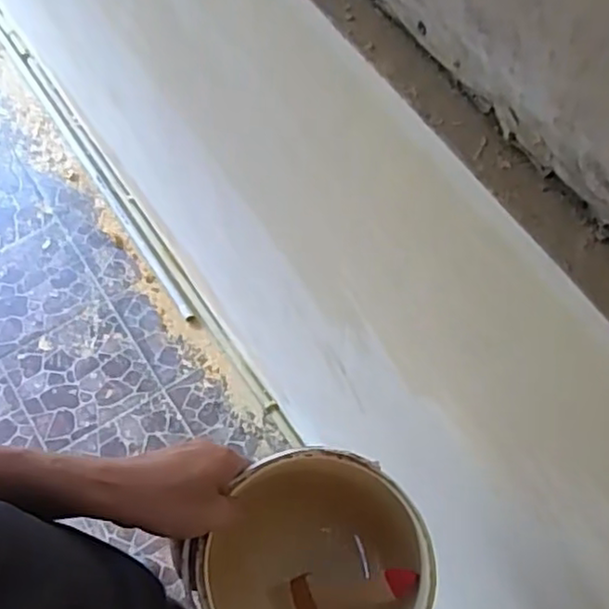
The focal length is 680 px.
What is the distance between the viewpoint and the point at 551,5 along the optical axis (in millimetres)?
339

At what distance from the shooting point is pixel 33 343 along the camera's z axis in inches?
65.11

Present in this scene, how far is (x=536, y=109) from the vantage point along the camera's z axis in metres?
0.39

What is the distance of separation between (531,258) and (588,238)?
0.105 ft

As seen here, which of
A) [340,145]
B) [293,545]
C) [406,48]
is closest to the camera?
[406,48]

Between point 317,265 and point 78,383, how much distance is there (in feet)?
3.46

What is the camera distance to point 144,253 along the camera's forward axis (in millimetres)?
1756

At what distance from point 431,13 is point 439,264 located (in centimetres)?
16.4

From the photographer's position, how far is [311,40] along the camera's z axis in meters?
0.51

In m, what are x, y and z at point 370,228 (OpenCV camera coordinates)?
(0.055, -0.062, 0.575)

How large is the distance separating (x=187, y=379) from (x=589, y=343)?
1.30 meters

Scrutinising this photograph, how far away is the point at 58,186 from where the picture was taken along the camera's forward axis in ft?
6.21

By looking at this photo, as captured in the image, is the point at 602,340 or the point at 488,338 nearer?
the point at 602,340

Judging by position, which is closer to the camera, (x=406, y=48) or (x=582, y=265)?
(x=582, y=265)

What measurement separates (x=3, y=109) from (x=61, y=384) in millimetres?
941

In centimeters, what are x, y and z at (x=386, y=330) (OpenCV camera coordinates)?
(8.1, 2.6, 66.6)

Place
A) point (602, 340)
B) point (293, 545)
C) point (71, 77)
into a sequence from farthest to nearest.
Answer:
point (71, 77)
point (293, 545)
point (602, 340)

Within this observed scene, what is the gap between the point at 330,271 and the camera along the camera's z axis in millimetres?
711

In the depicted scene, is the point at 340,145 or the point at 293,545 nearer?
the point at 340,145

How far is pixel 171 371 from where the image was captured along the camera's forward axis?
1610 mm

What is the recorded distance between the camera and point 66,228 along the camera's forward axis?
1.82 m

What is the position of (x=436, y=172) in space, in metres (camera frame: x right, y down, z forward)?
(0.085, -0.084, 0.447)

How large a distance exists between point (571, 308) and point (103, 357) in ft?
4.62
